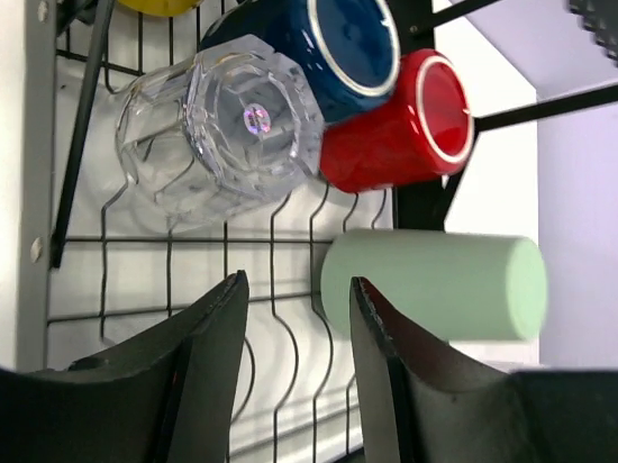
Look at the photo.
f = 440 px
Prompt: How far back is the point at (563,100) relative to the point at (272,199), as seen by the camera in mm?
Response: 95

Prompt: What distance is the point at (200,269) from the camera at in mm?
Response: 267

Prompt: Please determine how far apart the point at (563,100) and the point at (445,254) are. Use mm.
Response: 128

Prompt: Does the camera see the point at (552,220) at a greater distance than the point at (510,278)? True or false?
Response: True.

Prompt: Find how much deeper the point at (454,185) is than the point at (445,254) in this image. Use mm.
Response: 78

Prompt: Work out how far the point at (454,185) is from the point at (510,278). Use mm.
Response: 122

Prompt: Could you tell me how far apart the point at (200,269) and the point at (272,199) really are in mm?
Response: 106

